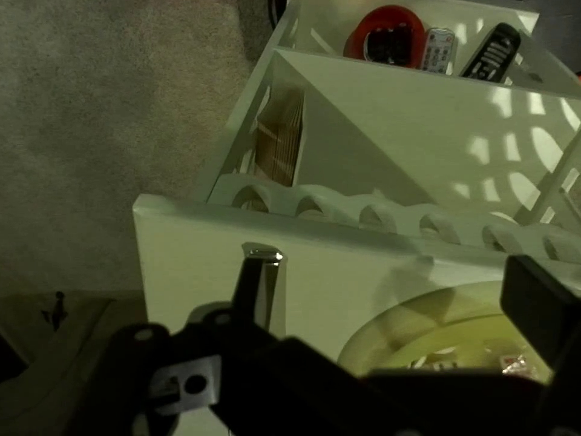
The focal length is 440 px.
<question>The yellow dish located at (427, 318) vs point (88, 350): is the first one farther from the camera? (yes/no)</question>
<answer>No.</answer>
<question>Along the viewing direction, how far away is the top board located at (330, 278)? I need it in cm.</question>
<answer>24.1 cm.</answer>
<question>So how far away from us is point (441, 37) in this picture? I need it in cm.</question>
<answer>74.2 cm.</answer>
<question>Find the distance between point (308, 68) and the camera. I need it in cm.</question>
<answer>50.8 cm.</answer>
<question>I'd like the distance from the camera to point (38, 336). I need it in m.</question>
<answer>2.300 m.</answer>
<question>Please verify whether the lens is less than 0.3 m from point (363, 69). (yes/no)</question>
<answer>No.</answer>
